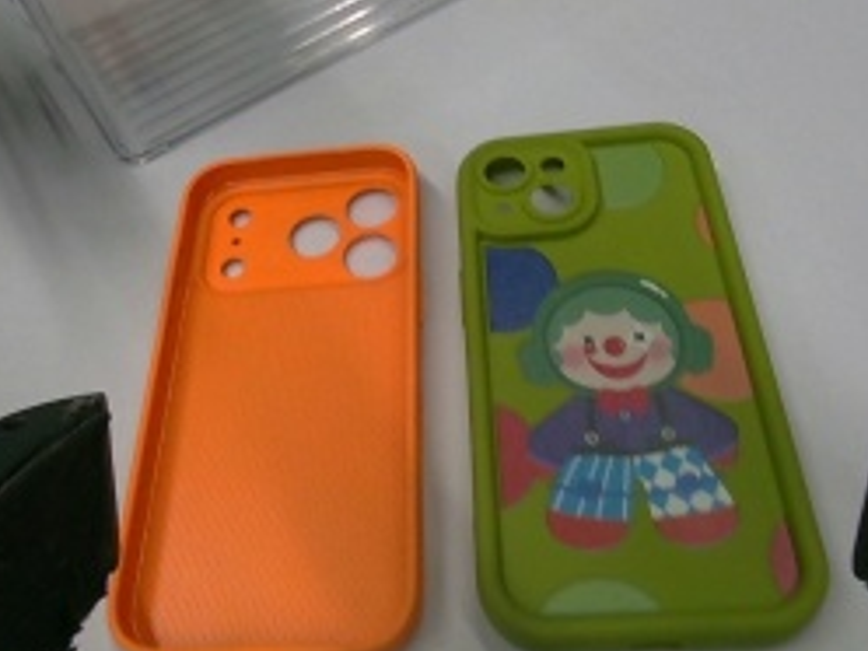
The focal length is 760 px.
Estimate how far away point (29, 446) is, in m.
0.074
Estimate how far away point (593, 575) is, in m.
0.169
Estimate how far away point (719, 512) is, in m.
0.171
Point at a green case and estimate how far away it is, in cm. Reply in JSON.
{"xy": [649, 544], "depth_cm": 17.0}
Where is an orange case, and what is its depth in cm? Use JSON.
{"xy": [267, 575], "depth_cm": 18.9}
